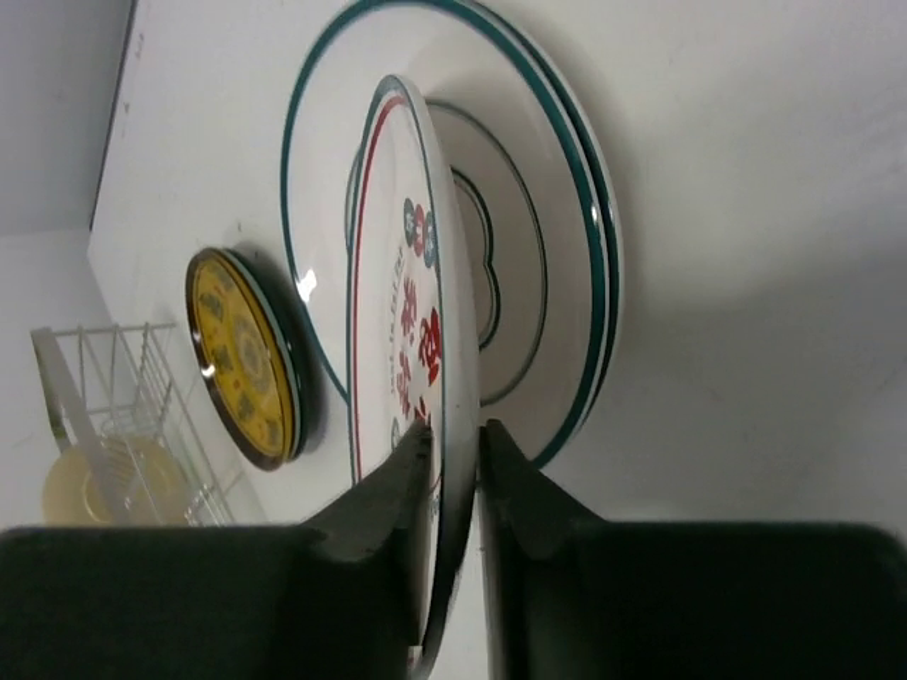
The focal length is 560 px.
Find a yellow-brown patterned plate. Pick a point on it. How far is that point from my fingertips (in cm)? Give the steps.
Where the fingertips would meet: pixel (445, 437), depth: about 14.9 cm
Yellow-brown patterned plate: pixel (252, 381), depth: about 38.4 cm
Ahead = object depth - fingertip depth = 38.4 - 14.9 = 23.5 cm
Right of the fingertips: about -13.5 cm
Down from the fingertips: about -0.2 cm
Total distance = sqrt(ahead^2 + right^2 + down^2) = sqrt(23.5^2 + (-13.5)^2 + (-0.2)^2) = 27.1 cm
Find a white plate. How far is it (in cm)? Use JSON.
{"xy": [540, 233], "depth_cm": 18.3}
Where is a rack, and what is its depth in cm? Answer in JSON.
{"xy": [95, 378], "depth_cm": 84.4}
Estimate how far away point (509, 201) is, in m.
0.189
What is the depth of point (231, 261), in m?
0.329
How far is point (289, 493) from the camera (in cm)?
43.6
